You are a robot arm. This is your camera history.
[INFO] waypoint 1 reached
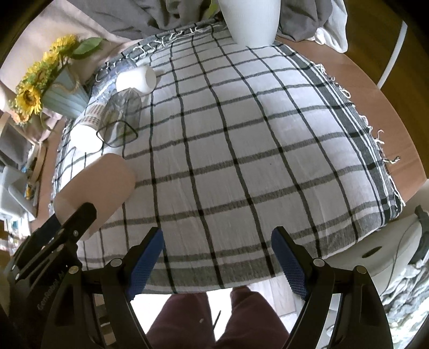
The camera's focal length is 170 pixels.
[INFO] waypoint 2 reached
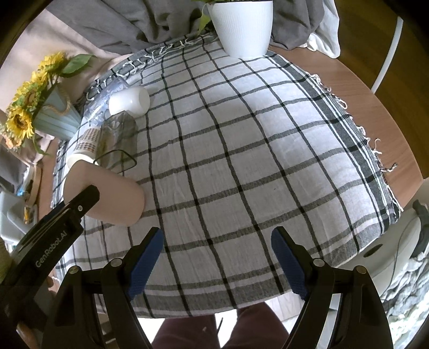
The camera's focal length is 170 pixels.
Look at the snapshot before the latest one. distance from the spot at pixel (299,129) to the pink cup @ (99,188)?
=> 26.9 centimeters
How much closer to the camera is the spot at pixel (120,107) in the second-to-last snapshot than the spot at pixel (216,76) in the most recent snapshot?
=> 7.8 centimeters
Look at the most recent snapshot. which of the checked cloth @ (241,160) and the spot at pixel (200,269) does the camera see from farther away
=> The checked cloth @ (241,160)
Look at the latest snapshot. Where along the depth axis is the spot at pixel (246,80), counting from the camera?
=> 27.5 centimeters
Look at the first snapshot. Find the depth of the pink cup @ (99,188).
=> 15.5 centimeters
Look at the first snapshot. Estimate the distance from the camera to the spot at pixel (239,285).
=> 16.4 centimeters
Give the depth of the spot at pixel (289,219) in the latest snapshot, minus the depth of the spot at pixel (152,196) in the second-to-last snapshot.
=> -3.0 centimeters
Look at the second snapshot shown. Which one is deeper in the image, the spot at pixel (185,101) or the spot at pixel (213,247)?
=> The spot at pixel (185,101)
